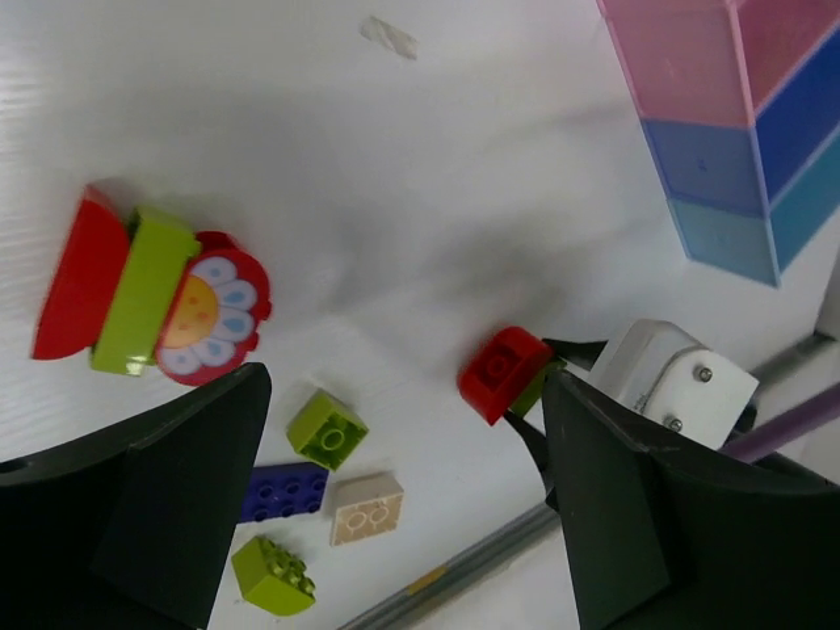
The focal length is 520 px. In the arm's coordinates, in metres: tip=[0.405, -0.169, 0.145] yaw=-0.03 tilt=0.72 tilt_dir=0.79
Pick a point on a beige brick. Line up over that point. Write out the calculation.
Beige brick: pixel (365, 508)
Spot straight below the gripper: (273, 267)
Error right in the picture ≈ 0.039 m
Error up in the picture ≈ -0.159 m
Picture right, in the arm's axes = (cos(yaw), sin(yaw)) = (cos(-0.03), sin(-0.03)) = (1.000, -0.030)
Picture up, in the arm's axes = (-sin(yaw), cos(yaw)) = (0.030, 1.000)
Move = error right · picture right + error up · picture up = 0.039 · (1.000, -0.030) + (-0.159) · (0.030, 1.000) = (0.034, -0.160) m
Goal = tip + move = (0.405, -0.169) + (0.034, -0.160) = (0.439, -0.329) m
Distance to move = √(0.034² + (-0.160)²) = 0.164 m
Lined up before moving (within 0.02 m)? 0.164 ≥ 0.02, so no
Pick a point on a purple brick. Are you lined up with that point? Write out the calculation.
Purple brick: pixel (282, 492)
Spot straight below the gripper: (273, 267)
Error right in the picture ≈ -0.008 m
Error up in the picture ≈ -0.132 m
Picture right, in the arm's axes = (cos(yaw), sin(yaw)) = (cos(-0.03), sin(-0.03)) = (1.000, -0.030)
Picture up, in the arm's axes = (-sin(yaw), cos(yaw)) = (0.030, 1.000)
Move = error right · picture right + error up · picture up = -0.008 · (1.000, -0.030) + (-0.132) · (0.030, 1.000) = (-0.012, -0.132) m
Goal = tip + move = (0.405, -0.169) + (-0.012, -0.132) = (0.393, -0.301) m
Distance to move = √((-0.012)² + (-0.132)²) = 0.133 m
Lined up (within 0.02 m)? 0.133 ≥ 0.02, so no
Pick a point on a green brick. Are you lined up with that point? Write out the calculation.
Green brick: pixel (327, 427)
Spot straight below the gripper: (273, 267)
Error right in the picture ≈ 0.018 m
Error up in the picture ≈ -0.091 m
Picture right, in the arm's axes = (cos(yaw), sin(yaw)) = (cos(-0.03), sin(-0.03)) = (1.000, -0.030)
Picture up, in the arm's axes = (-sin(yaw), cos(yaw)) = (0.030, 1.000)
Move = error right · picture right + error up · picture up = 0.018 · (1.000, -0.030) + (-0.091) · (0.030, 1.000) = (0.015, -0.092) m
Goal = tip + move = (0.405, -0.169) + (0.015, -0.092) = (0.420, -0.261) m
Distance to move = √(0.015² + (-0.092)²) = 0.093 m
Lined up (within 0.02 m)? 0.093 ≥ 0.02, so no
